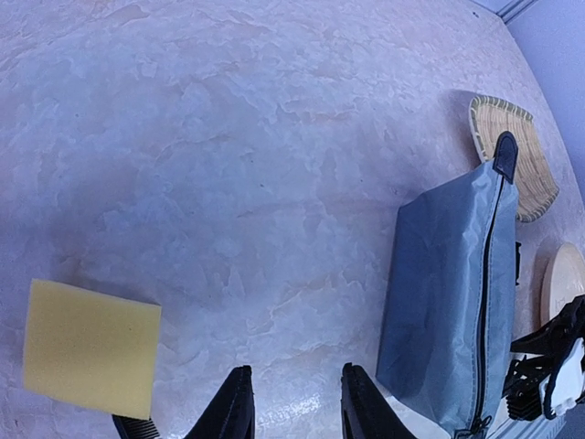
I need to know if the surface at <77, 88> is closer than 10 centimetres to the camera. No.
is the surface at <574, 196> more distant from the lens than the surface at <438, 261> Yes.
How far is the surface at <437, 182> from where the picture was taken in centimeters? Round it. Write numbers in words. Thirty-one centimetres.
What's the depth of the surface at <302, 240> in this frame in centimeters? Round it. Write numbers in words. Twenty-four centimetres.
From where this photo was taken, how far away is the surface at <281, 214> in centimeters? Round it. Write numbers in words. Twenty-four centimetres.
Not the pixel distance, the real one: how far is the surface at <574, 196> from the surface at <438, 261> in centimeters? Round it. Write numbers in words. Fifty-three centimetres.
